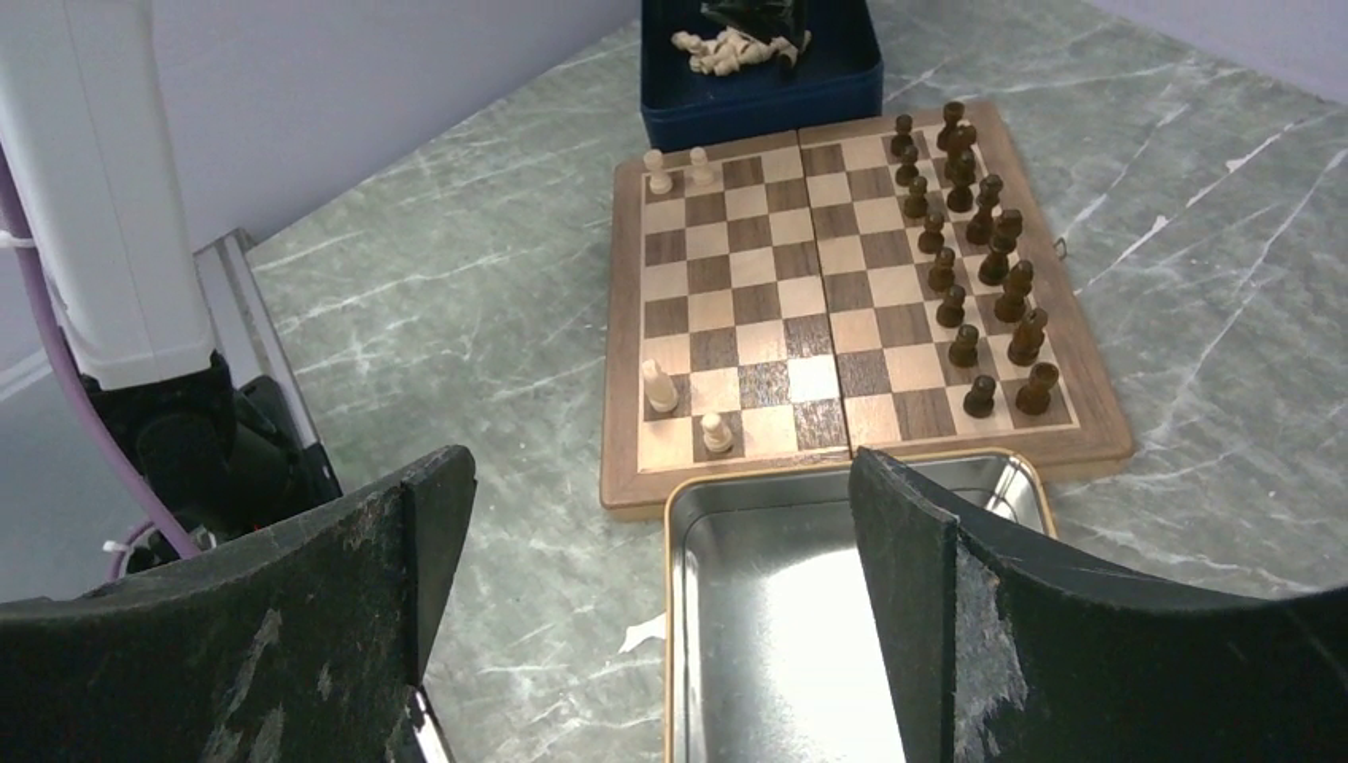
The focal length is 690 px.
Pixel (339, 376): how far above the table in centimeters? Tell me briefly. It's 0.0 cm up.
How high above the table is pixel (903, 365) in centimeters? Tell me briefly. Its height is 2.5 cm.
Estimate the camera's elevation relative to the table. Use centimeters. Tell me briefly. The camera is at 38.1 cm.
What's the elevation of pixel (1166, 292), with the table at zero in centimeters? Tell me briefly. Its height is 0.0 cm.
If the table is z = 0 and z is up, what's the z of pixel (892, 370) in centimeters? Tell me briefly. Its height is 2.5 cm.
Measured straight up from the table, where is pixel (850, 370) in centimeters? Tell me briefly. Its height is 2.6 cm.
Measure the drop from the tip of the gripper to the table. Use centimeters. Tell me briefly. I'd estimate 24.8 cm.
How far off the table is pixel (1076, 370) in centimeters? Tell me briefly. Its height is 2.5 cm.
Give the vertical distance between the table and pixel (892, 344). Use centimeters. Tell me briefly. It's 2.6 cm up.
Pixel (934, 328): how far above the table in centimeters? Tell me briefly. It's 2.5 cm up.
